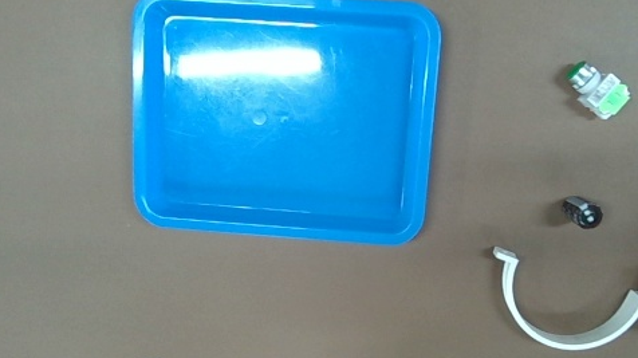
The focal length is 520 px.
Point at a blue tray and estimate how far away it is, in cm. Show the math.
Position in the image: (152, 126)
Edge pixels: (133, 107), (434, 125)
Span in the image = √((434 − 133)² + (125 − 107)²) = 302 px
Actual span ≈ 33.4 cm
Distance from the camera = focal length × actual span ÷ span in the image = 520 × 33.4 ÷ 302 = 57.5 cm
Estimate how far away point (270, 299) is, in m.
0.638
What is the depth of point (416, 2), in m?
0.567
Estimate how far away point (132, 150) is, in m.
0.612
